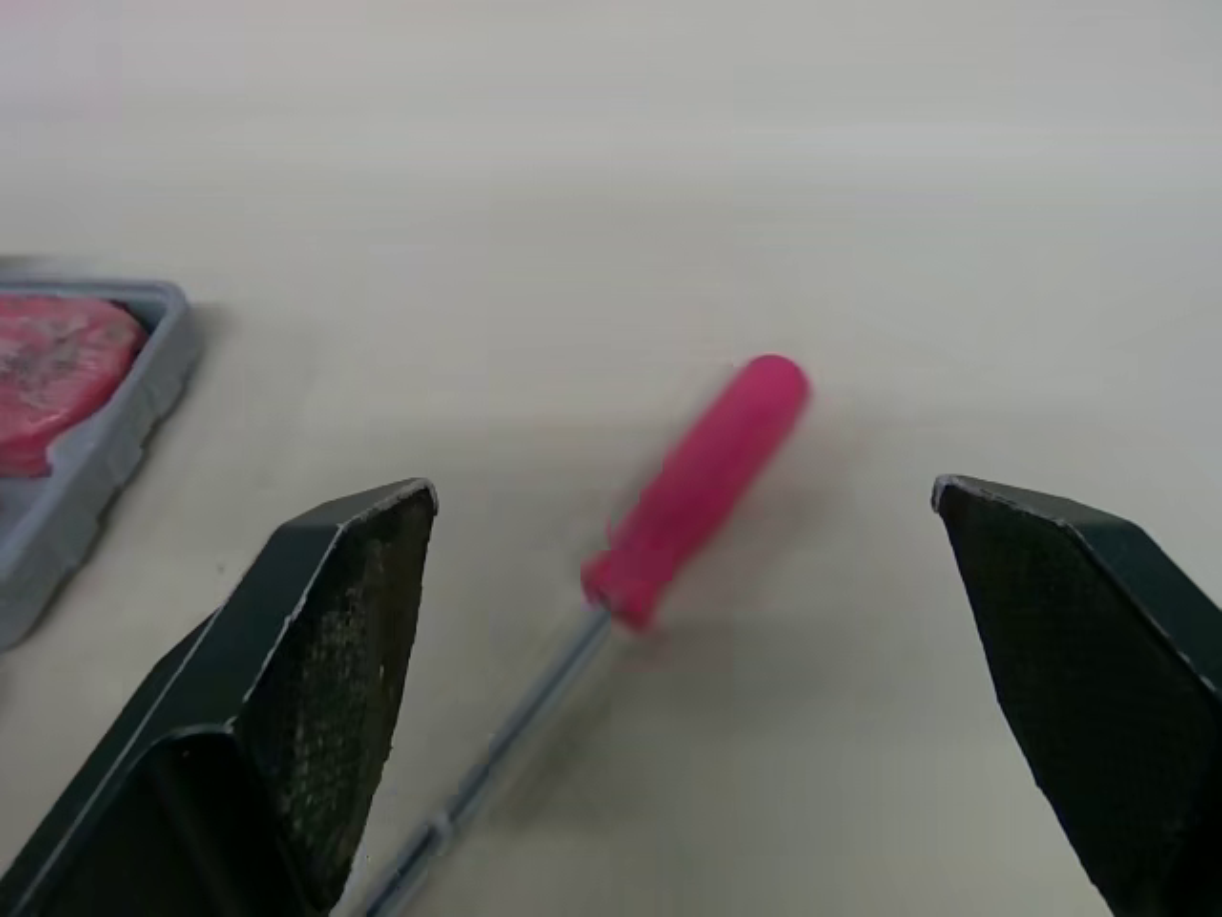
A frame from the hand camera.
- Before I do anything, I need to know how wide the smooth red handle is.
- 0.8 in
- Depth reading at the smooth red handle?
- 7.3 in
